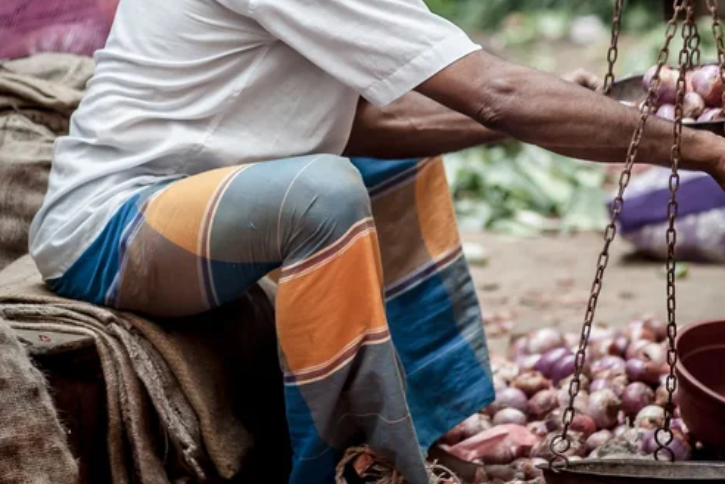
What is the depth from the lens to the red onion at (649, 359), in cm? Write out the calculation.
Opposite edges: (653, 342), (653, 382)
Real size across the line of sight ≈ 9.2 cm
Size in the image = 382 - 342 = 40 px
Focal length ≈ 2740 px
Distance from the camera = focal length · real size / size in the image = 2740 · 9.2 / 40 = 630.2 cm
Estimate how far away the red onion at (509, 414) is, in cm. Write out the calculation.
Opposite edges: (492, 416), (527, 416)
Real size across the line of sight ≈ 7.6 cm
Size in the image = 527 - 492 = 35 px
Distance from the camera = focal length · real size / size in the image = 2740 · 7.6 / 35 = 595.0 cm
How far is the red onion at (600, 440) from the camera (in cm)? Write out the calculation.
Opposite edges: (585, 447), (612, 433)
Real size across the line of sight ≈ 6.3 cm
Size in the image = √((612 - 585)² + (447 - 433)²) = 30 px
Distance from the camera = focal length · real size / size in the image = 2740 · 6.3 / 30 = 575.4 cm
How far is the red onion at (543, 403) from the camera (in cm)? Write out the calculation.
Opposite edges: (527, 413), (558, 392)
Real size across the line of sight ≈ 8.4 cm
Size in the image = √((558 - 527)² + (413 - 392)²) = 37 px
Distance from the camera = focal length · real size / size in the image = 2740 · 8.4 / 37 = 622.1 cm
